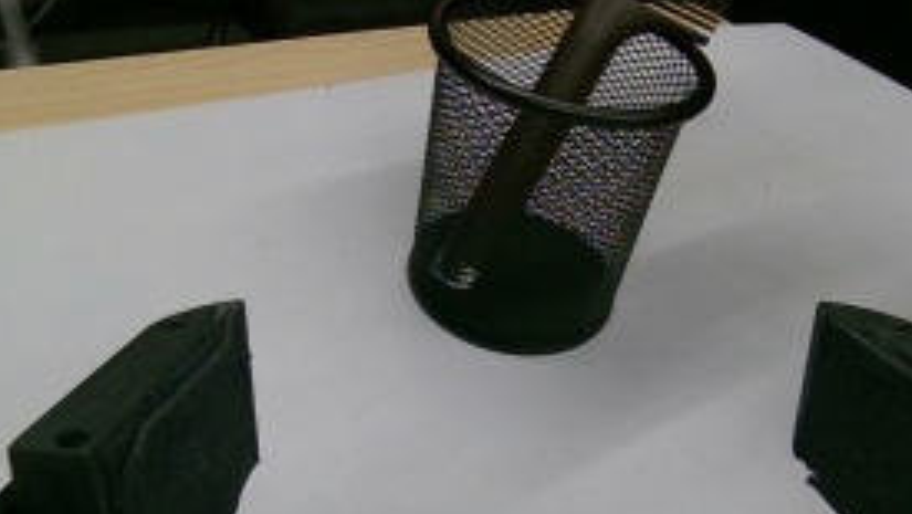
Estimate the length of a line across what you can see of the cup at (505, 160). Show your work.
Physical size ≈ 7.5 cm
Edges: (430, 129), (645, 218)
Size in pixels = √((645 − 430)² + (218 − 129)²) = 233 px
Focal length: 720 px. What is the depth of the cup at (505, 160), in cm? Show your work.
Distance from the camera = focal length × physical size / size in pixels = 720 × 7.5 / 233 = 23.2 cm
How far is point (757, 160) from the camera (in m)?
0.40
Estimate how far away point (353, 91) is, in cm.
38.0
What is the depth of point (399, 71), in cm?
44.8
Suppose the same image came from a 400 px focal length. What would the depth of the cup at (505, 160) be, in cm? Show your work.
Distance from the camera = focal length × physical size / size in pixels = 400 × 7.5 / 233 = 12.9 cm
